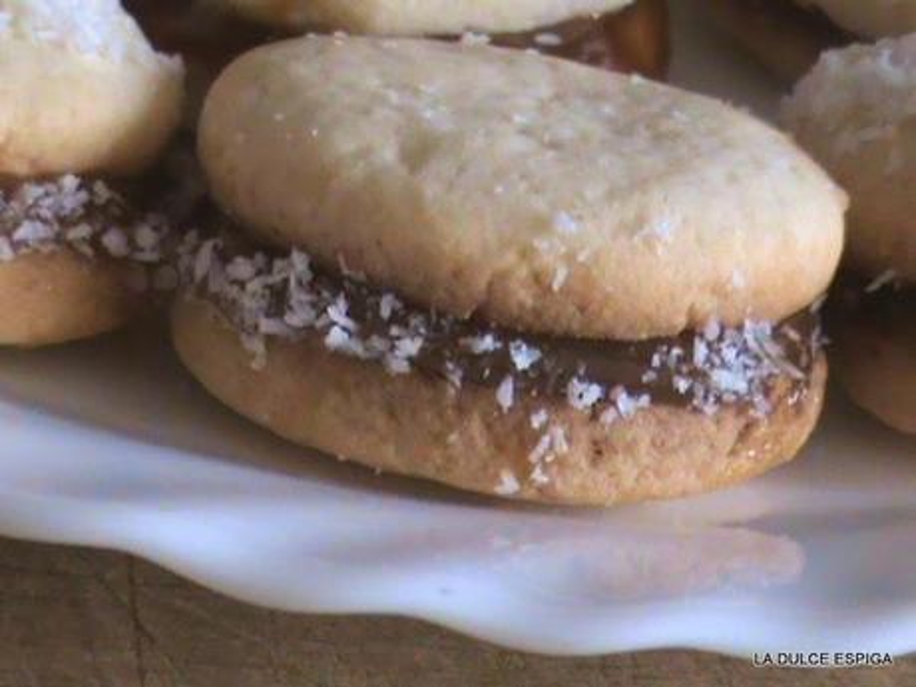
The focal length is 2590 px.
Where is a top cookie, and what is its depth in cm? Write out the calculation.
Pixel: (522, 186)
Edge pixels: (206, 126), (839, 251)
Apparent span = sqrt((839 - 206)^2 + (251 - 126)^2) = 645 px
Physical span ≈ 4.9 cm
Distance = focal length * physical span / apparent span = 2590 * 4.9 / 645 = 19.7 cm
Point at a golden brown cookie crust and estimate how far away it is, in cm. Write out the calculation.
Pixel: (482, 429)
Edge pixels: (190, 369), (787, 458)
Apparent span = sqrt((787 - 190)^2 + (458 - 369)^2) = 604 px
Physical span ≈ 4.6 cm
Distance = focal length * physical span / apparent span = 2590 * 4.6 / 604 = 19.7 cm
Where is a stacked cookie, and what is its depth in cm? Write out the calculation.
Pixel: (508, 269)
Edge pixels: (216, 198), (819, 329)
Apparent span = sqrt((819 - 216)^2 + (329 - 198)^2) = 617 px
Physical span ≈ 4.7 cm
Distance = focal length * physical span / apparent span = 2590 * 4.7 / 617 = 19.7 cm
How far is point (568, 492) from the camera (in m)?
0.197
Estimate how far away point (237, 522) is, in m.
0.186
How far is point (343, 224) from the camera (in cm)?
19.4
